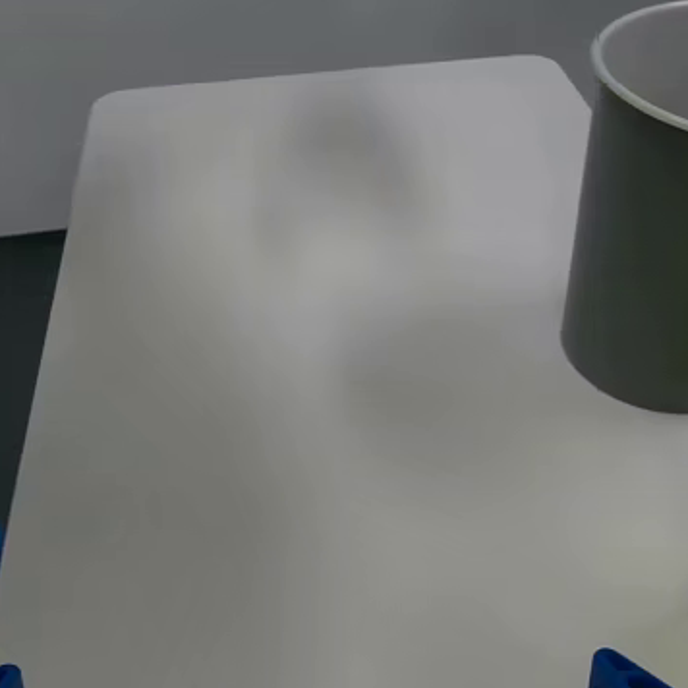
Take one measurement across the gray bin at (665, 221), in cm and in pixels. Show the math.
Physical span: about 28.7 cm
Edge pixels: (671, 2), (671, 412)
Span in pixels = 412 - 2 = 410 px
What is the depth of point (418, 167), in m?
0.83
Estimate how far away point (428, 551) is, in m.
0.51
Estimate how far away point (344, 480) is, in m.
0.55
